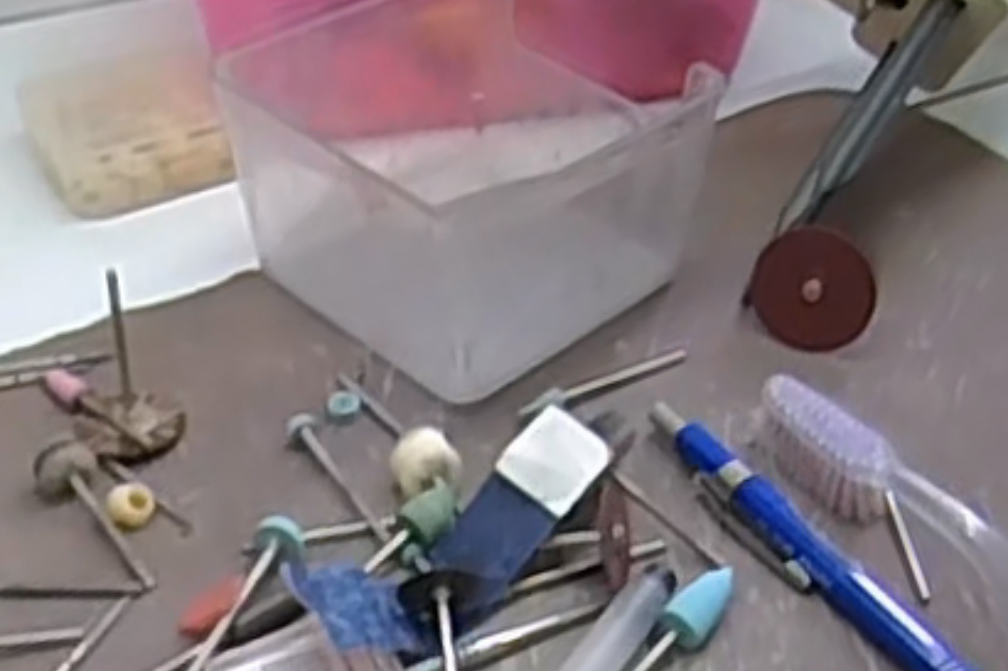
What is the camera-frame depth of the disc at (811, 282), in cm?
38.8
